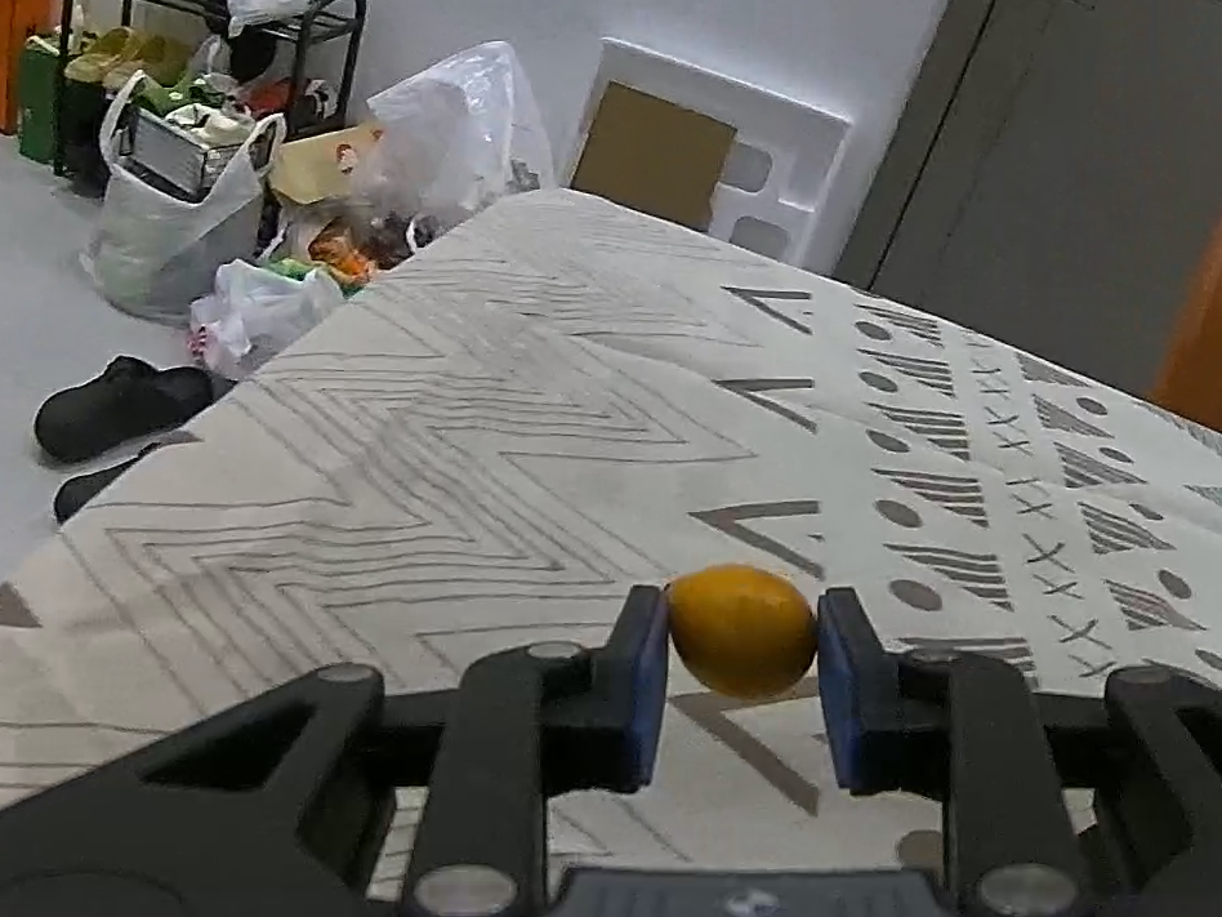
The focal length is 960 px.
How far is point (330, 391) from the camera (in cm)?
28.6
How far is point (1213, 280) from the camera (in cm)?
66.3
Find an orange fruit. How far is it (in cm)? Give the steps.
Position in the image: (739, 618)
Endpoints: (737, 564), (748, 699)
Span in the image = sqrt((748 - 737)**2 + (699 - 564)**2) = 135 px
Physical span ~ 1.9 cm
Depth = focal length * physical span / span in the image = 960 * 1.9 / 135 = 13.5 cm
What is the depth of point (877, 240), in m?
1.716
